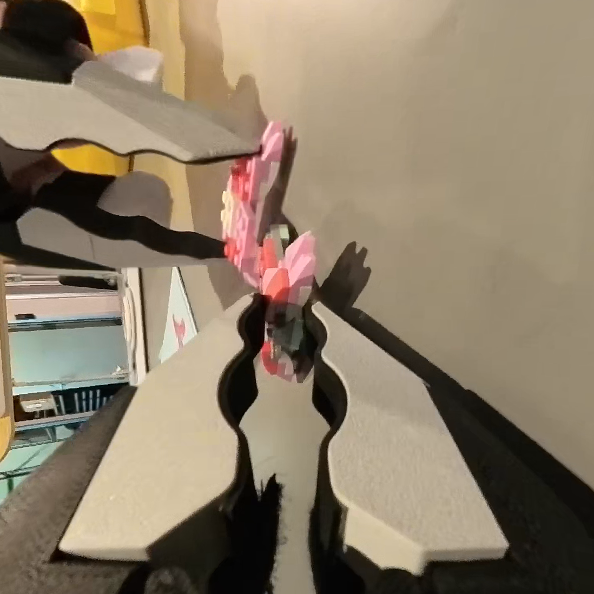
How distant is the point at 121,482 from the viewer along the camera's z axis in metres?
0.070

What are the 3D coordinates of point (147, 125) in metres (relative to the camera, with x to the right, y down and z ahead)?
(-0.052, -0.057, 0.158)

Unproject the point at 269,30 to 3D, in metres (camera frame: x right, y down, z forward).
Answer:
(-0.012, -0.105, 0.191)

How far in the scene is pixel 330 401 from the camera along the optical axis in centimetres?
10.0

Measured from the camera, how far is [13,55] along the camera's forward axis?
0.146m

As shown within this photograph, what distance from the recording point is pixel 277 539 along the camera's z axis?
0.192 m

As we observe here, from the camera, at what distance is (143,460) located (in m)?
0.074

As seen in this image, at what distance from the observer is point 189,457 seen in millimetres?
75

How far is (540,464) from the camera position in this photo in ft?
0.275

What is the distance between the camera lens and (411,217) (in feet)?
0.384

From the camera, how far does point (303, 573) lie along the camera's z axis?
0.170 m
